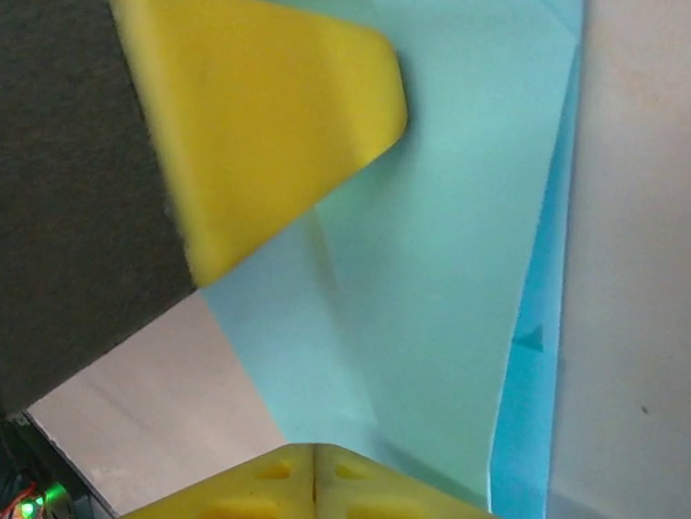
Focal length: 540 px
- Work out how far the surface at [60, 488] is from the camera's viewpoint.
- 30.6 cm
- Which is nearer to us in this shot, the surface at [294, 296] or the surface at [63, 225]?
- the surface at [63, 225]
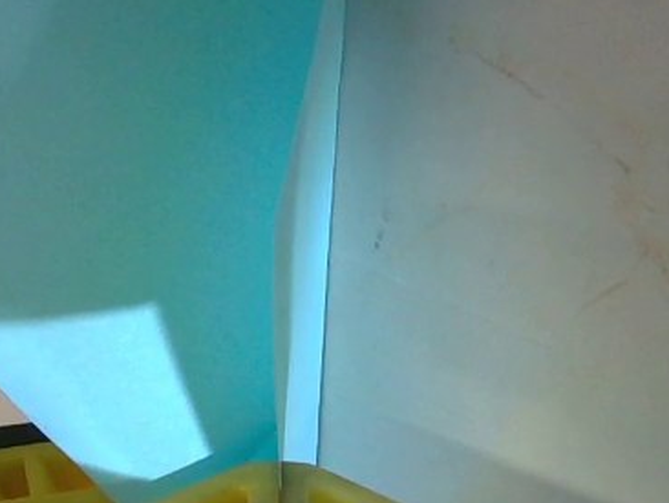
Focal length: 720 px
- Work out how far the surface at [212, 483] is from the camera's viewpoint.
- 8.2 cm
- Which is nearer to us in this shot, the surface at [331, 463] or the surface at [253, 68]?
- the surface at [253, 68]
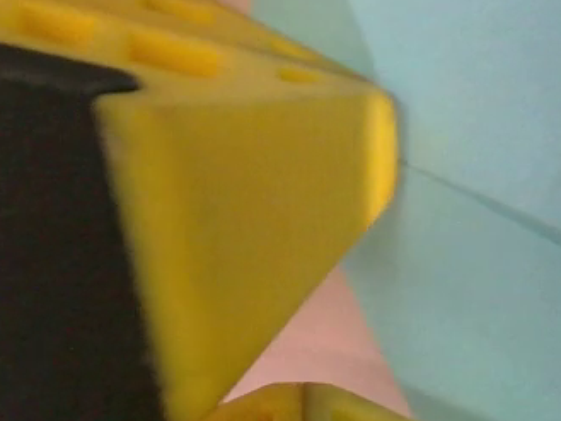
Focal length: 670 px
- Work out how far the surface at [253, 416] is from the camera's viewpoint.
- 8.2 cm
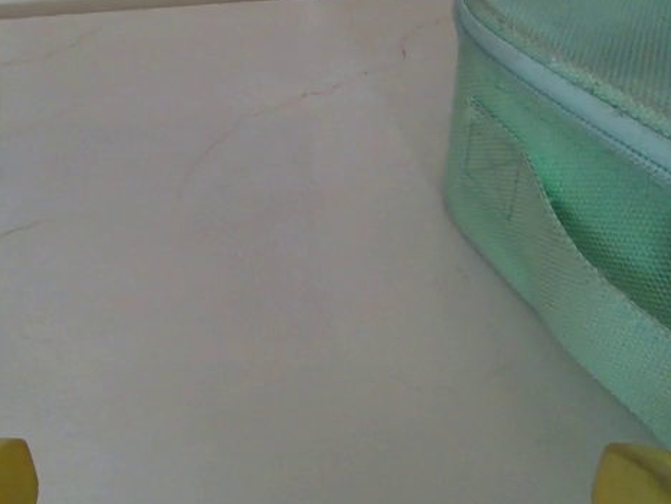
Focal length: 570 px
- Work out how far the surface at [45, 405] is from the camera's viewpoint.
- 19.2 cm
